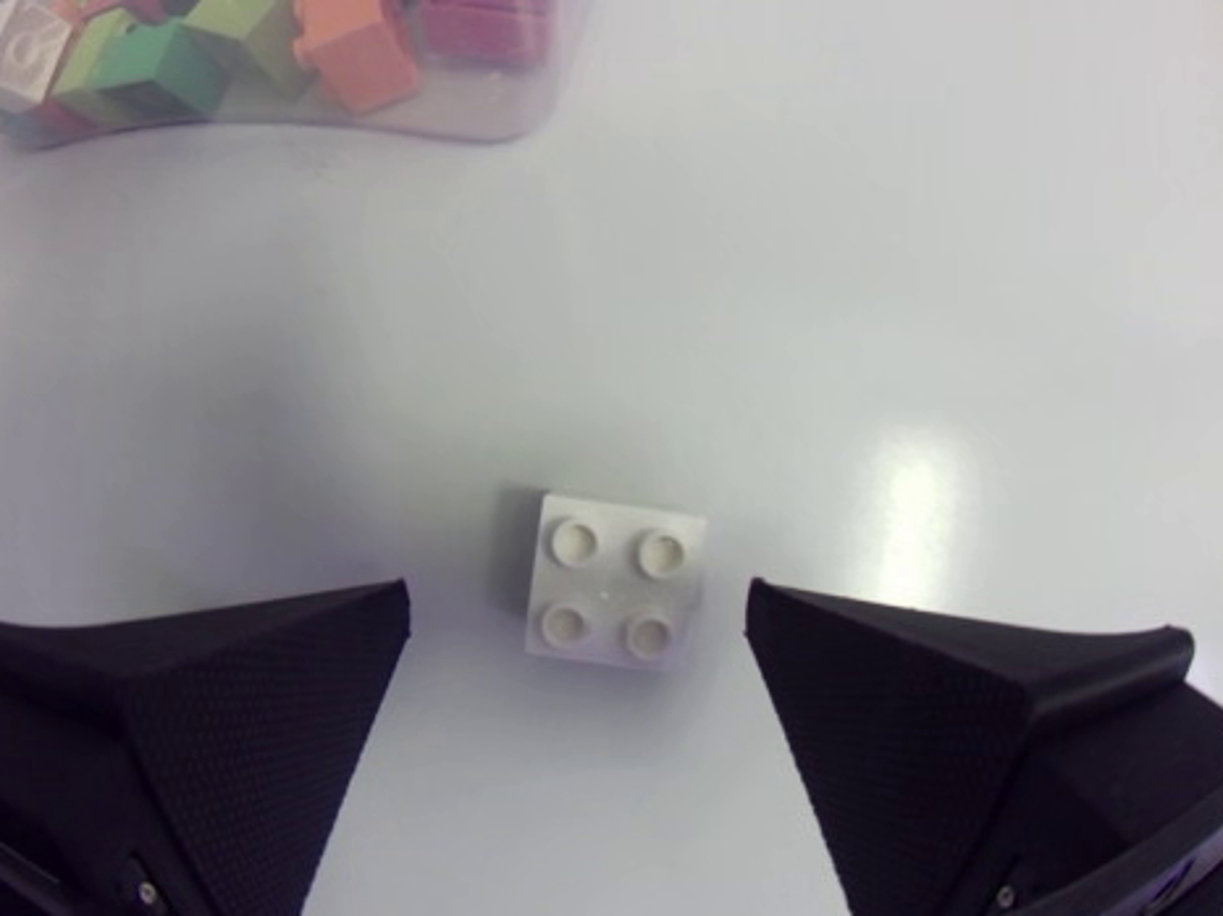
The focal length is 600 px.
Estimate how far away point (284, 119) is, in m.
0.13
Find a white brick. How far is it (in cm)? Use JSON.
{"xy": [610, 583], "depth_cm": 11.1}
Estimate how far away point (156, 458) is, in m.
0.14
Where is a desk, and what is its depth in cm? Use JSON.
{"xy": [1030, 313], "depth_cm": 12.8}
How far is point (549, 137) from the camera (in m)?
0.13
